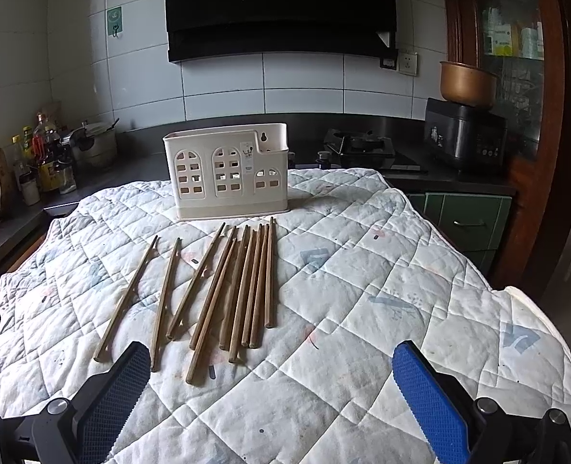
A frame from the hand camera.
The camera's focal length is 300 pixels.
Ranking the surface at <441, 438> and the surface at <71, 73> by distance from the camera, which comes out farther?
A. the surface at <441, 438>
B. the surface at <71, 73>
B
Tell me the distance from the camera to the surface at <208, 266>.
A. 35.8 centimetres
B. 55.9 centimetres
A
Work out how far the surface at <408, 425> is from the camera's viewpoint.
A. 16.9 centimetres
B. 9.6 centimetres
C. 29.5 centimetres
A
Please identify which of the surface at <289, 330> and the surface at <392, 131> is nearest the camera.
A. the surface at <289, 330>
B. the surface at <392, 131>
A
